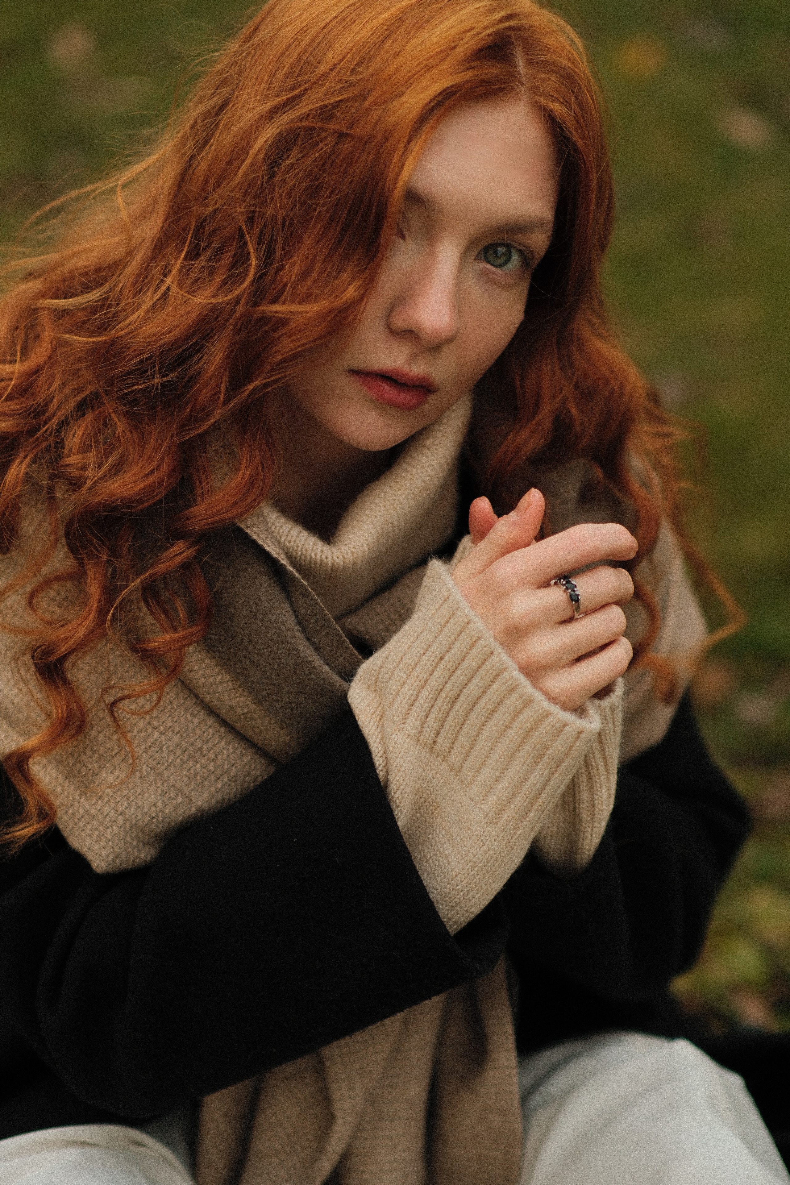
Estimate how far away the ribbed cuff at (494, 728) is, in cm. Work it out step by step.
Edges: (621, 682), (451, 933)
Real size ≈ 12.7 cm
Apparent size = √((621 − 451)² + (933 − 682)²) = 303 px
Focal length ≈ 2760 px
Depth = focal length × real size / apparent size = 2760 × 12.7 / 303 = 115.7 cm
